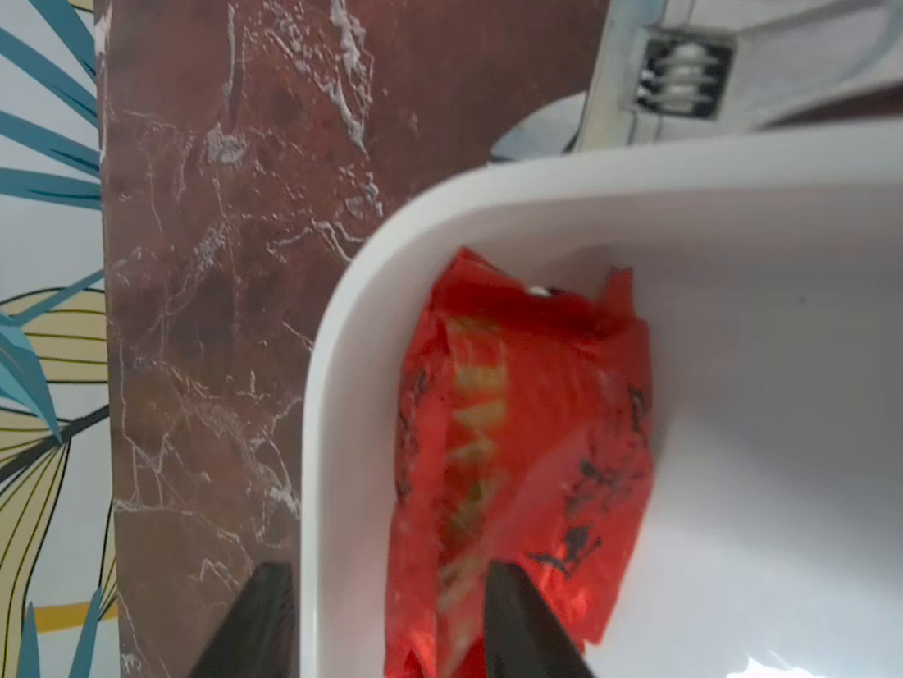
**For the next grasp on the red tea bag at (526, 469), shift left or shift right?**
Right, judging by the image.

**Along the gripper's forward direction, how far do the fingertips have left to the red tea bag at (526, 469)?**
Estimated 16 mm.

